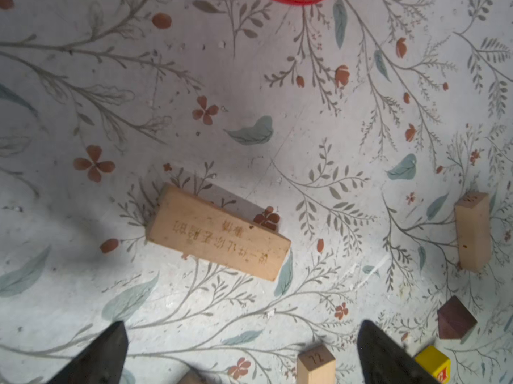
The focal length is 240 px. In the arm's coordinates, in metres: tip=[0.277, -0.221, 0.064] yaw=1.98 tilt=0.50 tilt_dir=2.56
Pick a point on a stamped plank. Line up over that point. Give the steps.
Stamped plank: at (217, 232)
Spot straight below the gripper: (202, 274)
Error right in the picture ≈ 0.003 m
Error up in the picture ≈ 0.028 m
Picture right, in the arm's axes = (cos(yaw), sin(yaw)) = (cos(1.98), sin(1.98)) = (-0.398, 0.917)
Picture up, in the arm's axes = (-sin(yaw), cos(yaw)) = (-0.917, -0.398)
Move = error right * picture right + error up * picture up = 0.003 * (-0.398, 0.917) + 0.028 * (-0.917, -0.398) = (-0.027, -0.008) m
Goal = tip + move = (0.277, -0.221) + (-0.027, -0.008) = (0.250, -0.229) m
Distance to move = sqrt((-0.027)^2 + (-0.008)^2) = 0.028 m
Lined up to begin with (within 0.02 m)? 0.028 >= 0.02, so no
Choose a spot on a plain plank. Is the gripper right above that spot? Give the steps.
Plain plank: at (473, 230)
Spot straight below the gripper: (202, 274)
Error right in the picture ≈ 0.249 m
Error up in the picture ≈ -0.004 m
Picture right, in the arm's axes = (cos(yaw), sin(yaw)) = (cos(1.98), sin(1.98)) = (-0.398, 0.917)
Picture up, in the arm's axes = (-sin(yaw), cos(yaw)) = (-0.917, -0.398)
Move = error right * picture right + error up * picture up = 0.249 * (-0.398, 0.917) + (-0.004) * (-0.917, -0.398) = (-0.095, 0.230) m
Goal = tip + move = (0.277, -0.221) + (-0.095, 0.230) = (0.182, 0.009) m
Distance to move = sqrt((-0.095)^2 + 0.230^2) = 0.249 m
Lined up (within 0.02 m)? 0.249 >= 0.02, so no
